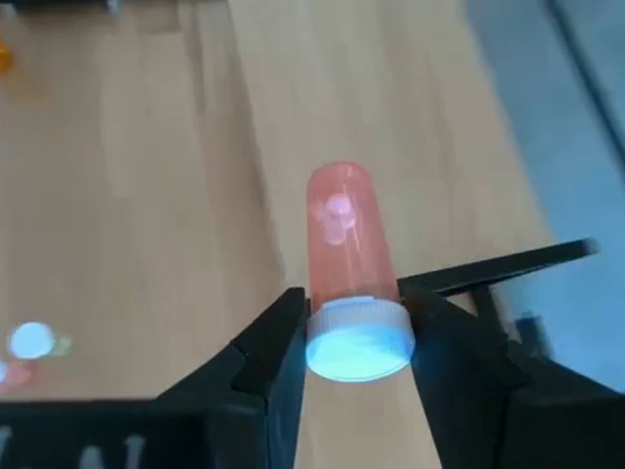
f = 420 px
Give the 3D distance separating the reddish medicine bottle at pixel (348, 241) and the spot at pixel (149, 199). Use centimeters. 36
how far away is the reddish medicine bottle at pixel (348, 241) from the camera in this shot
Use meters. 0.11
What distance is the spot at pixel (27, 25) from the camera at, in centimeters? 46
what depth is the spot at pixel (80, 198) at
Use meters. 0.41
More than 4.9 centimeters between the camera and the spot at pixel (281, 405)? yes
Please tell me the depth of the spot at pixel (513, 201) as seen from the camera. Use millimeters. 310
